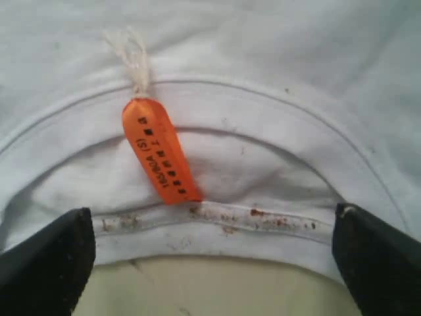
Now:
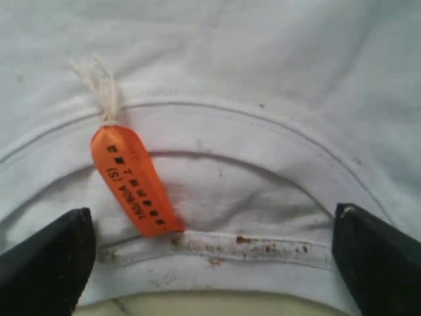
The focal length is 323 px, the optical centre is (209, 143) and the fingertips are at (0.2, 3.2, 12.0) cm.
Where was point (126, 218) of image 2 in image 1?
[150, 186]
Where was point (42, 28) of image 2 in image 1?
out of view
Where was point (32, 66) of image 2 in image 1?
[69, 34]
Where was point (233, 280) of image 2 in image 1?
[244, 248]
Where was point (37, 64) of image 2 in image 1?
[74, 33]
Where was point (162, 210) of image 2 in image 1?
[184, 181]
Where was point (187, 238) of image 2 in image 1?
[204, 207]
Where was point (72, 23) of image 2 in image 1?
out of view
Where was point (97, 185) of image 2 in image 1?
[125, 154]
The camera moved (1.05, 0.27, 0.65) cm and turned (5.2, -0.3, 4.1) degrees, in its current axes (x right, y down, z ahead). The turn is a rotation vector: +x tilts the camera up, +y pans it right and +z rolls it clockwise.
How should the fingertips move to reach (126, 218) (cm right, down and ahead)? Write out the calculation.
Match in image 1: (150, 186)
Lens distortion: small
With the camera's turn undone = (150, 186) rotated by (-5.2, 0.3, -4.1) degrees = (155, 220)
Disparity in x = 155 - 126 = 29 px
Pixels from centre = 155 - 209 = -54 px
Depth = (focal length * move right - pixels from centre * move ahead) / disparity = (323 * 1.05 - (-54) * 0.65) / 29 = (339.15 - (-35.1)) / 29 = 374.25 / 29 = 12.9 cm
Right of the camera = (x - centre x) * depth / focal length = (126 - 209) * 12.9 / 323 = -3.3 cm
Down from the camera = (y - centre y) * depth / focal length = (218 - 143) * 12.9 / 323 = 3.0 cm
From the fingertips = (right, down, depth) - fingertips = (-3.3, 3.0, 12.9) - (0.2, 3.2, 12.0) = (-3.5, -0.2, 0.9) cm
If I closed now, would that point be between the fingertips? maybe
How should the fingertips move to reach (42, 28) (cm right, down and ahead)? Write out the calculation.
Match in image 1: out of view, so can't triangulate
Estimated depth ≈ 12.4 cm
Right of the camera ≈ -6.3 cm
Down from the camera ≈ -4.3 cm
From the fingertips = (right, down, depth) - fingertips = (-6.3, -4.3, 12.4) - (0.2, 3.2, 12.0) = (-6.5, -7.5, 0.4) cm
If I closed now, would that point be between the fingertips? no
